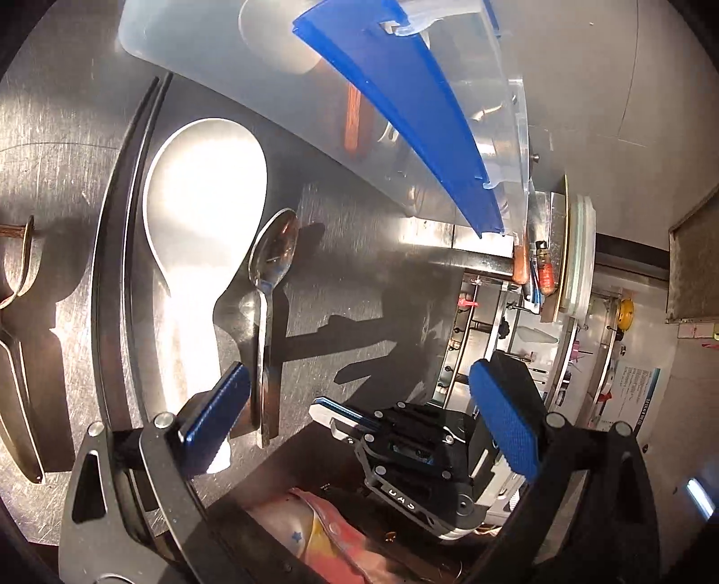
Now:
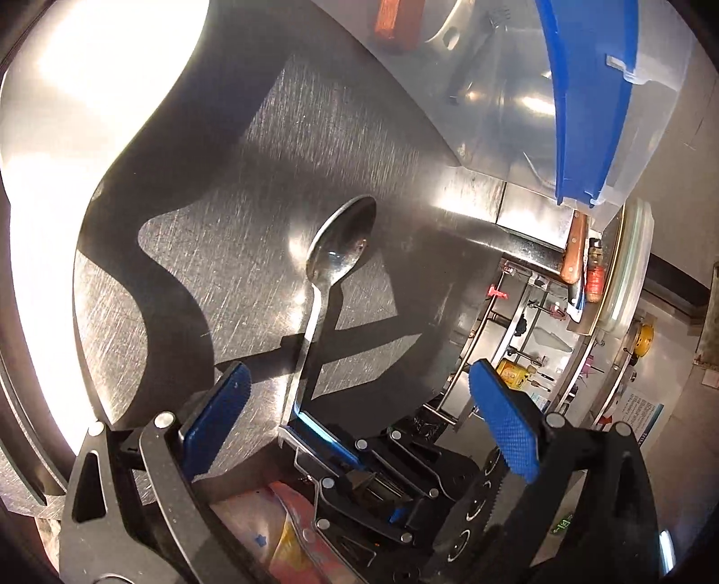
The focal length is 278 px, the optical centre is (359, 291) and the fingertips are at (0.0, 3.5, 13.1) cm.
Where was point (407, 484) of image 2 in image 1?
[424, 439]
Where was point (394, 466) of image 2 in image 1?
[410, 427]
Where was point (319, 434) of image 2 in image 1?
[343, 411]
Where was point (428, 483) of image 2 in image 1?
[441, 433]
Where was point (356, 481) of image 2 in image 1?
[385, 443]
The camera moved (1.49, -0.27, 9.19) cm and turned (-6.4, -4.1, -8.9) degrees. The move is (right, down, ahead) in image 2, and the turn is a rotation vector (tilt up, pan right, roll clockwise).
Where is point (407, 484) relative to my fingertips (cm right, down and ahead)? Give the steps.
In image 1: (424, 439)
Lens distortion: too large to triangulate
Estimated depth ~ 15.0 cm
Right of the camera ~ 3.2 cm
Down from the camera ~ 12.9 cm
Offset = (right, down, depth) - fingertips = (3.2, 12.9, 15.0) - (0.0, 3.5, 13.1) = (3.2, 9.4, 1.9) cm
If I closed now, would that point be between the fingertips? no
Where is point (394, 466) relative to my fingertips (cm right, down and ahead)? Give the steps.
In image 1: (410, 427)
Lens distortion: too large to triangulate
Estimated depth ~ 15.8 cm
Right of the camera ~ 2.3 cm
Down from the camera ~ 11.8 cm
Offset = (right, down, depth) - fingertips = (2.3, 11.8, 15.8) - (0.0, 3.5, 13.1) = (2.3, 8.3, 2.7) cm
If I closed now, would that point be between the fingertips? no
